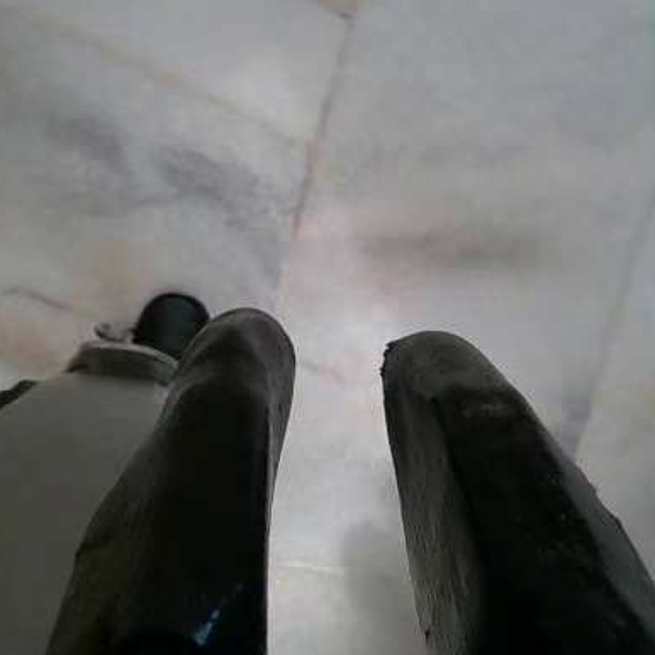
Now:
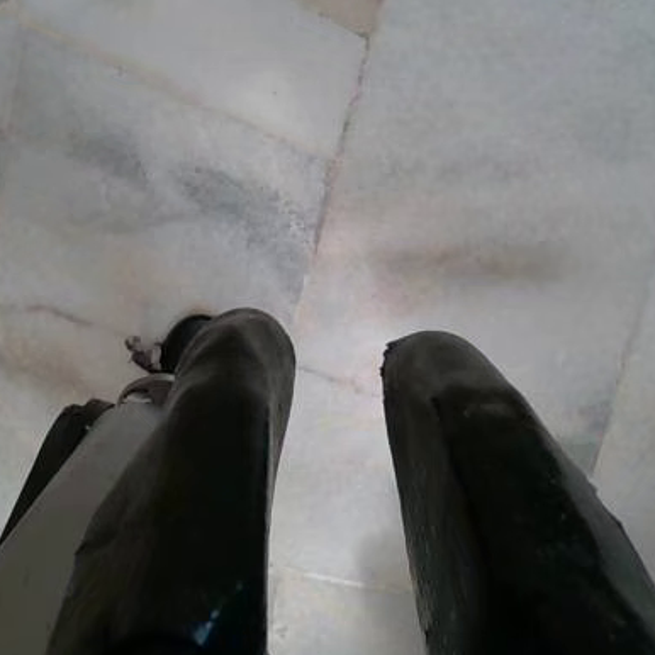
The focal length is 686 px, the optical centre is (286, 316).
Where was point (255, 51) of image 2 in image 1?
[235, 32]
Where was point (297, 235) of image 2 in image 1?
[276, 219]
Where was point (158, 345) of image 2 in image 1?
[131, 330]
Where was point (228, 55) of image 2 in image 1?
[207, 36]
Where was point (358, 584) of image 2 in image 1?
[338, 572]
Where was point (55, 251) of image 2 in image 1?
[32, 234]
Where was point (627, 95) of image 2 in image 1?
[611, 80]
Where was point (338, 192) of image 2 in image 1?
[318, 176]
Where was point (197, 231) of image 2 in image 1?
[176, 215]
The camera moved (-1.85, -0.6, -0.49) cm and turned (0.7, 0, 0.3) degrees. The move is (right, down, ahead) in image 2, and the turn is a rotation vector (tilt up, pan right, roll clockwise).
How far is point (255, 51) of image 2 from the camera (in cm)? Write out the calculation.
Same point in image 1: (235, 32)
Lens distortion: small
Without the rotation = (235, 32) rotated by (-0.7, 0, -0.3) degrees = (234, 42)
Shift in x = 234 - 255 = -21 px
Pixels from centre = 234 - 286 = -52 px
Depth = (focal length * move right - pixels from centre * move ahead) / shift = (686 * (-1.85) - (-52) * (-0.49)) / (-21) = (-1269.1 - 25.48) / (-21) = -1294.58 / (-21) = 61.6 cm
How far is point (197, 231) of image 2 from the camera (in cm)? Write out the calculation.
Same point in image 1: (176, 215)
Lens distortion: small
Without the rotation = (176, 215) rotated by (-0.7, 0, -0.3) degrees = (176, 224)
Shift in x = 176 - 197 = -21 px
Pixels from centre = 176 - 286 = -110 px
Depth = (focal length * move right - pixels from centre * move ahead) / shift = (686 * (-1.85) - (-110) * (-0.49)) / (-21) = (-1269.1 - 53.9) / (-21) = -1323 / (-21) = 63.0 cm
